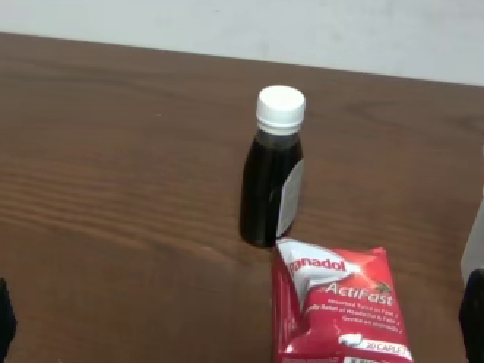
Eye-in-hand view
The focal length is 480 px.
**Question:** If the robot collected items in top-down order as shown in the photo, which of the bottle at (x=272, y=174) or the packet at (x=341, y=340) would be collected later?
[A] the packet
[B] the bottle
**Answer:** [A] the packet

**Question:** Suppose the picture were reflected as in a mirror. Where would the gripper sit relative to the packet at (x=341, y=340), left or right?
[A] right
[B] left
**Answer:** [A] right

